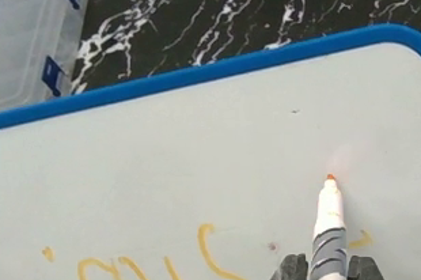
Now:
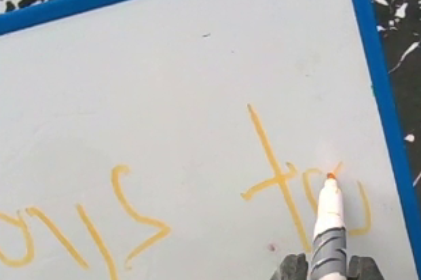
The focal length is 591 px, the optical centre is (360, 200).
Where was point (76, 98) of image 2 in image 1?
[174, 155]
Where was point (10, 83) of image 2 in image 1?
[117, 140]
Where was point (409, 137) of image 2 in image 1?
out of view
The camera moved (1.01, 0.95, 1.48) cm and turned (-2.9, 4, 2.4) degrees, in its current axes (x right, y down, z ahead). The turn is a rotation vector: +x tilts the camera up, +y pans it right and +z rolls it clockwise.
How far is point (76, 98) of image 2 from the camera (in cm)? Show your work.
Same point in image 1: (174, 155)
Lens distortion: small
Without the rotation = (174, 155) rotated by (2.9, -4, -2.4) degrees = (124, 132)
Disparity in x = 124 − 76 = 48 px
Pixels from centre = 124 − 360 = -236 px
Depth = (focal length × move right − pixels from centre × move ahead) / disparity = (591 × 1.01 − (-236) × 1.48) / 48 = (596.91 − (-349.28)) / 48 = 946.19 / 48 = 19.7 cm
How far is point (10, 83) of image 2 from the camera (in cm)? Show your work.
Same point in image 1: (117, 140)
Lens distortion: too large to triangulate
Estimated depth ≈ 18.9 cm
